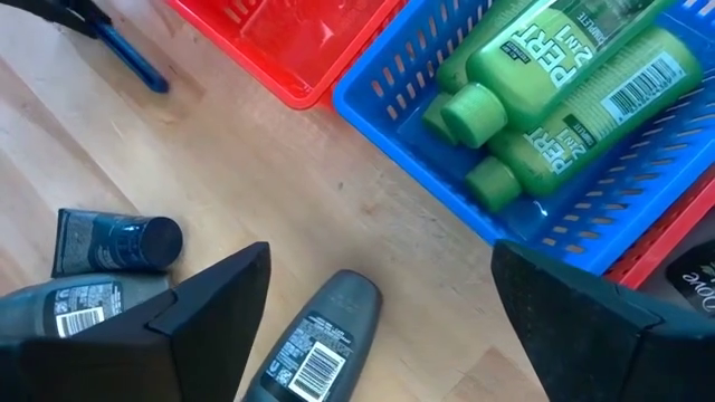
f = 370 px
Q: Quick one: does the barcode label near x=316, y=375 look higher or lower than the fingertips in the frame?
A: lower
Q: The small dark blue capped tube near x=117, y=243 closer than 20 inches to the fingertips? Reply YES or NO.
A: YES
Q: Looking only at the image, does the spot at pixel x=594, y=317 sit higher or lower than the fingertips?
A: lower
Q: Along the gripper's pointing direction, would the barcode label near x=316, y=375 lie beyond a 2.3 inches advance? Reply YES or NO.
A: NO
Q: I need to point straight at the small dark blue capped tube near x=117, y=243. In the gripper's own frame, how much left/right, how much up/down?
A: left: 5.6 inches and down: 1.5 inches
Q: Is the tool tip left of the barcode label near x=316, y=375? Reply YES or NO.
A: NO
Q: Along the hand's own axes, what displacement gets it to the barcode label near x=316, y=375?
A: left: 1.1 inches, down: 2.8 inches and forward: 1.0 inches
